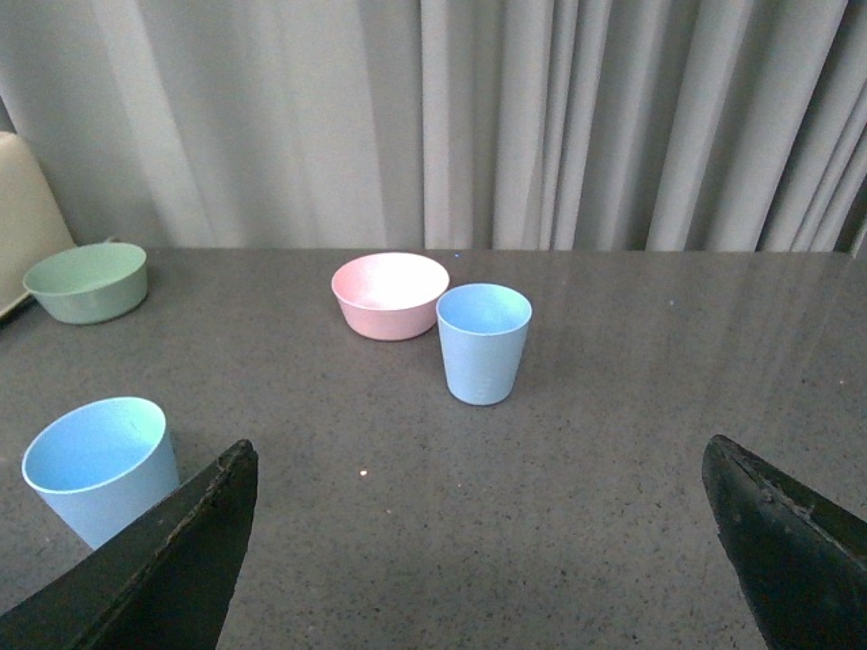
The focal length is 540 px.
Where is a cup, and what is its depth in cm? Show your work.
Location: (482, 318)
Edge pixels: (484, 283), (484, 404)
Size in the image = 404 - 283 = 121 px
Physical size ≈ 10.5 cm
Distance = focal length · physical size / size in the image = 540 · 10.5 / 121 = 46.9 cm
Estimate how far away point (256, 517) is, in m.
0.367
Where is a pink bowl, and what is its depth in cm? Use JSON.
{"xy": [386, 291], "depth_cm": 61.2}
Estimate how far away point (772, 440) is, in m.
0.428
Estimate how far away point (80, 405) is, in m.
0.465
